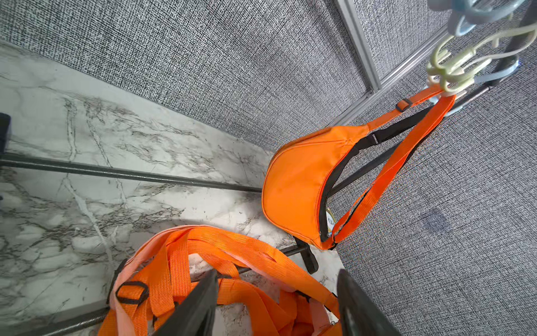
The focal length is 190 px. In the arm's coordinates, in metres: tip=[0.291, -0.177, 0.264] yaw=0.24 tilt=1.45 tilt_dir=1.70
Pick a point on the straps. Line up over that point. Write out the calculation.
Straps: pixel (232, 247)
Where the gripper would land: below the image
Offset right in the image ≈ 0.095 m
Offset up in the image ≈ 0.156 m
Image right, in the arm's axes = (cos(yaw), sin(yaw)) = (cos(0.24), sin(0.24)) = (0.971, 0.238)
Image up, in the arm's axes = (-sin(yaw), cos(yaw)) = (-0.238, 0.971)
Move = offset right · image right + offset up · image up = 0.095 · (0.971, 0.238) + 0.156 · (-0.238, 0.971) = (0.055, 0.174) m
Goal = tip + move = (0.291, -0.177) + (0.055, 0.174) = (0.346, -0.003) m
Length of the move = √(0.055² + 0.174²) = 0.182 m
Lined up before the move (within 0.02 m)? 0.182 ≥ 0.02, so no
